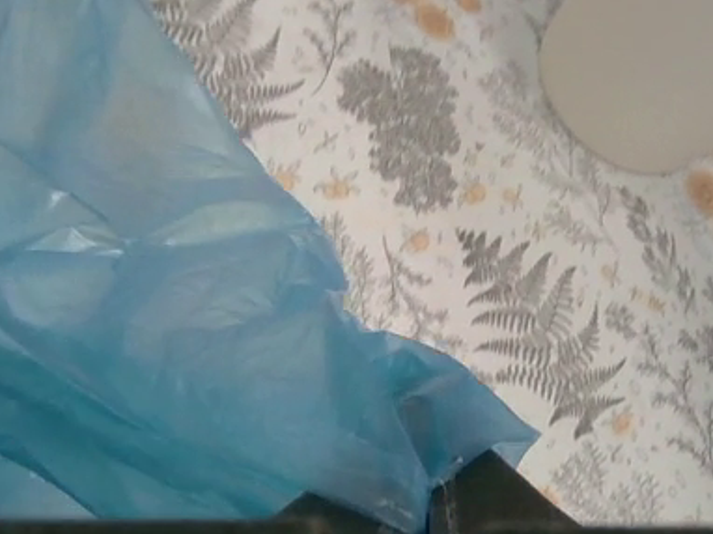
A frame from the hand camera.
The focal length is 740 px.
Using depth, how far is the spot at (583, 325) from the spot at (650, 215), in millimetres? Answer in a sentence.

The segment joining the spot at (583, 325) and the spot at (650, 215) has a length of 115 millimetres.

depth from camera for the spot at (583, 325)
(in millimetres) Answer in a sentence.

The z-distance from the camera to the spot at (583, 325) is 484 millimetres.

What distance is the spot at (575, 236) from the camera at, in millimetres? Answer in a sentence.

From the viewpoint of this photo, the spot at (575, 236) is 510 millimetres away.

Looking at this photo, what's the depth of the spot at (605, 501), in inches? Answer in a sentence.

In this image, the depth of the spot at (605, 501) is roughly 17.3 inches.

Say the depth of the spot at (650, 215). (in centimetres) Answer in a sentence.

Measured from the camera, the spot at (650, 215) is 53.4 centimetres away.

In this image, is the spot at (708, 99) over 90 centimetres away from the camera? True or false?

false

